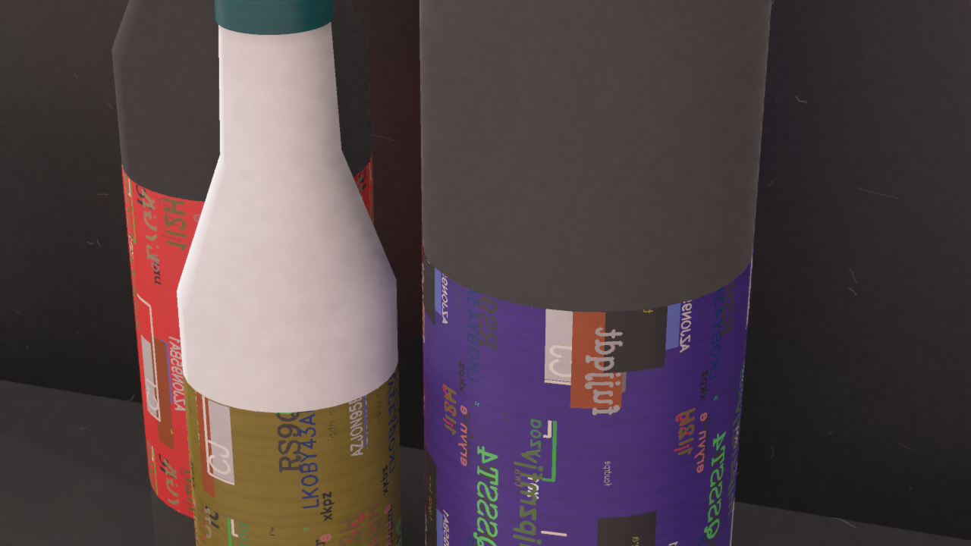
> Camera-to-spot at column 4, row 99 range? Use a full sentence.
By my estimate, the spot at column 4, row 99 is 66.4 centimetres from the camera.
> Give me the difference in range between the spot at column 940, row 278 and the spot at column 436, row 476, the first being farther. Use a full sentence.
Along the optical axis, the spot at column 940, row 278 is offset behind the spot at column 436, row 476 by 10.3 centimetres.
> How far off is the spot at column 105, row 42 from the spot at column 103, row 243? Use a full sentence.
The 3D distance between the spot at column 103, row 243 and the spot at column 105, row 42 comes to 8.2 centimetres.
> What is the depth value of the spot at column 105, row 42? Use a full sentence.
The spot at column 105, row 42 sits 64.0 centimetres from the camera.
